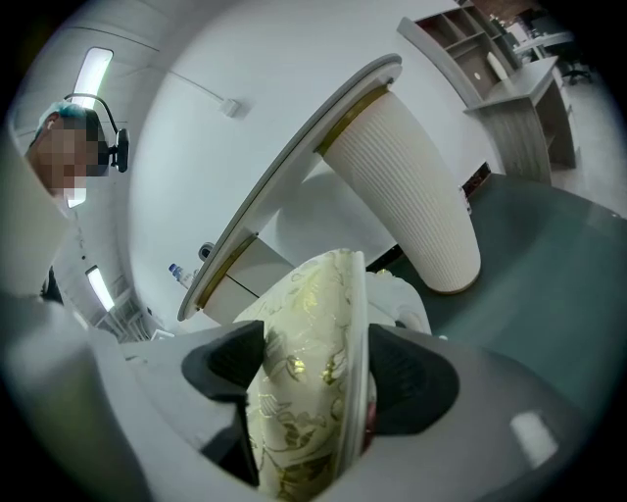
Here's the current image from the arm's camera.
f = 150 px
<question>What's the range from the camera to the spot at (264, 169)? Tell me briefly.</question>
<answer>Roughly 70.4 cm from the viewpoint.</answer>
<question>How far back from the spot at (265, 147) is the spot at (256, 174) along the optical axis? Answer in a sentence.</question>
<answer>Depth difference is 12.8 cm.</answer>
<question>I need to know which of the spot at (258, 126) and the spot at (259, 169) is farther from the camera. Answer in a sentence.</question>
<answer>The spot at (259, 169) lies farther out.</answer>
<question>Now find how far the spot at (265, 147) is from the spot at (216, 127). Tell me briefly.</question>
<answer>~39.3 cm</answer>
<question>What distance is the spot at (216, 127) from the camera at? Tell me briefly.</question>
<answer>About 61.4 cm from the camera.</answer>
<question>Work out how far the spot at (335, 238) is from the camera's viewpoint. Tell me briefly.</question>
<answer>Roughly 80.2 cm.</answer>
